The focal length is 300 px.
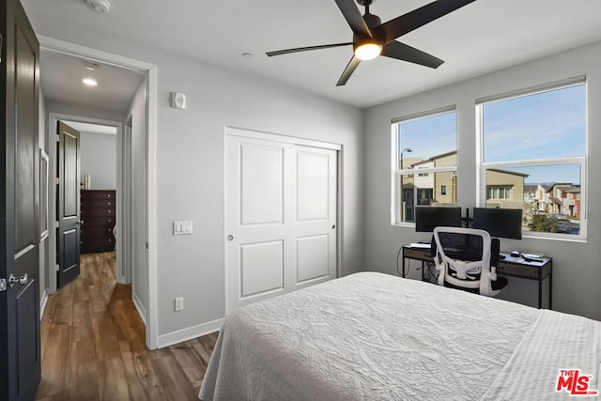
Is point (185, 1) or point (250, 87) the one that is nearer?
point (185, 1)

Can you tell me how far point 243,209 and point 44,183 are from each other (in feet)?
7.98

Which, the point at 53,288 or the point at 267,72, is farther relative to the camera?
the point at 53,288

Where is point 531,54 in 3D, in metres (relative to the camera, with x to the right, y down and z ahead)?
(2.13, -1.34, 2.73)

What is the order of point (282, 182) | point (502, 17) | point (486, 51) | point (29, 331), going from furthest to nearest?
1. point (282, 182)
2. point (486, 51)
3. point (502, 17)
4. point (29, 331)

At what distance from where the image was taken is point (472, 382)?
100cm

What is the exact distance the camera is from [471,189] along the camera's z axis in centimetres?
330

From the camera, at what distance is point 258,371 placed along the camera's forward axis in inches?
48.9

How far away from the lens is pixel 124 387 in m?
1.99

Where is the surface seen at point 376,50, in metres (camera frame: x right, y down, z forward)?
(0.45, -0.89, 1.75)

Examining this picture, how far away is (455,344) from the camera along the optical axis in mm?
1258

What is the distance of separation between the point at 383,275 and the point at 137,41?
2.75 meters

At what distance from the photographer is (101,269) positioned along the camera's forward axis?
500 cm

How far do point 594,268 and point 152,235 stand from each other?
3813 mm

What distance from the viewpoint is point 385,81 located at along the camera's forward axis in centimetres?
333

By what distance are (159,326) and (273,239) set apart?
139 cm

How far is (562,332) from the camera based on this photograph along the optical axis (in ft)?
4.46

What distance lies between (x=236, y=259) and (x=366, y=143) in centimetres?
253

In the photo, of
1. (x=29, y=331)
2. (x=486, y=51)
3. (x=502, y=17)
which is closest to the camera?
(x=29, y=331)

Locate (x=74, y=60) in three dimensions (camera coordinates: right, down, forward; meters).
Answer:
(-1.93, -1.20, 2.53)

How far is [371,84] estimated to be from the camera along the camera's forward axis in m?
3.40

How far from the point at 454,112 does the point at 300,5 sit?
234 cm

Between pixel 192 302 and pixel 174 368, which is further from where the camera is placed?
pixel 192 302
